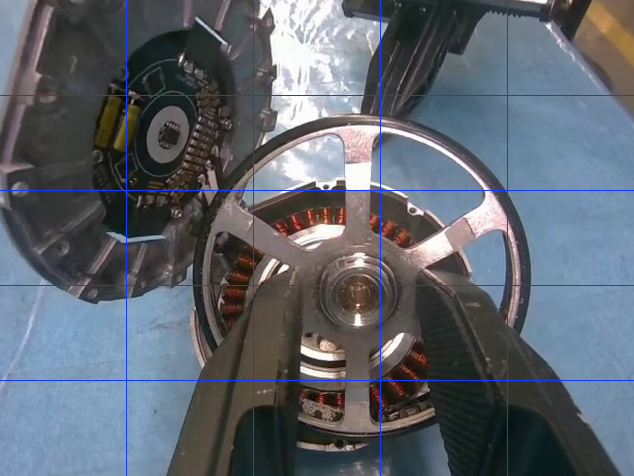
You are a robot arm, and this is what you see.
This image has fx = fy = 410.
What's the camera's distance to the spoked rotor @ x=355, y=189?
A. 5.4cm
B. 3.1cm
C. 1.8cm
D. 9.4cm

D.

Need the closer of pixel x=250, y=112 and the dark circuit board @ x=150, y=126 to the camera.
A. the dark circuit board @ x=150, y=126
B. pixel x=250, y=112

A.

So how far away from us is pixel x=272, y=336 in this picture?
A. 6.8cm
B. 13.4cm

A.

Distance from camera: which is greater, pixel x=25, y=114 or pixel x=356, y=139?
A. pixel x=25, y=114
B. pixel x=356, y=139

B.

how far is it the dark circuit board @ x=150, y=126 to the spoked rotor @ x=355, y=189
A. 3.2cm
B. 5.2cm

B.

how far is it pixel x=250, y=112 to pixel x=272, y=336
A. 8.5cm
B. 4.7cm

A.

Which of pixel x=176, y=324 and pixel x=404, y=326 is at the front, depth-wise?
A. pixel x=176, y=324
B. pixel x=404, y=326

B.

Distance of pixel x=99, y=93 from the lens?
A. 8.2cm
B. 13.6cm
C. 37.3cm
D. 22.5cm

A.

